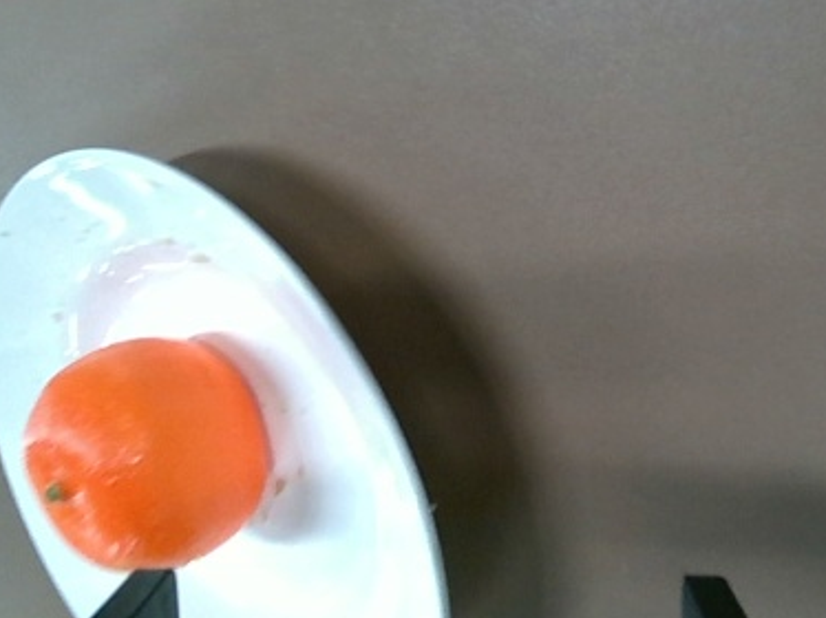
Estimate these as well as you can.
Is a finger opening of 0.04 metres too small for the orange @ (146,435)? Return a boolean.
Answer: True
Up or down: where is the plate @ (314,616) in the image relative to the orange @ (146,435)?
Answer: Down.
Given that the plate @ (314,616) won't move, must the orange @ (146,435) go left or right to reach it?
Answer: Right.
